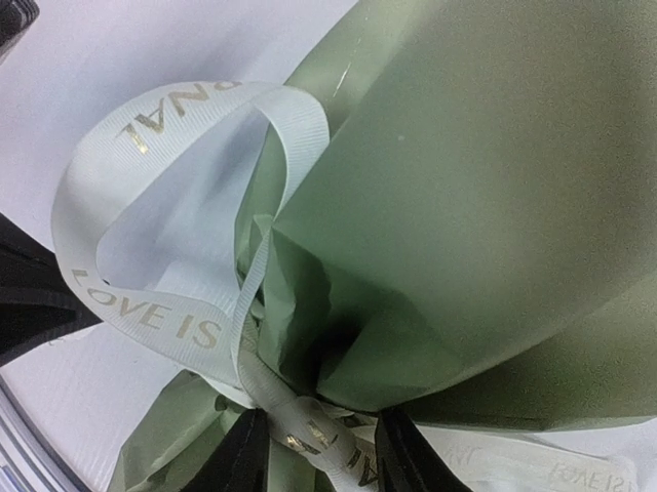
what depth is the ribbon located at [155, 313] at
about 9.8 cm
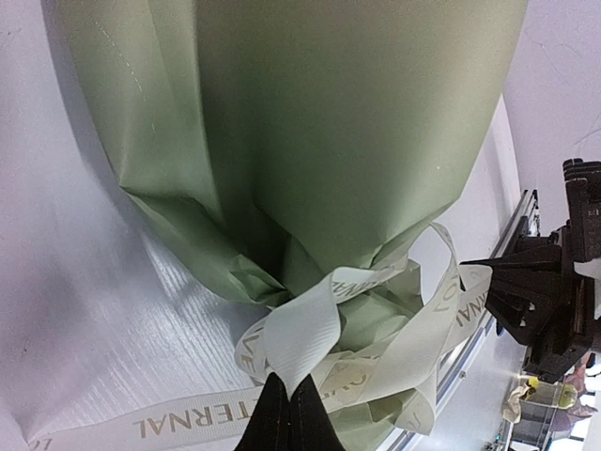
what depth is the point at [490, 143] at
about 43.7 cm
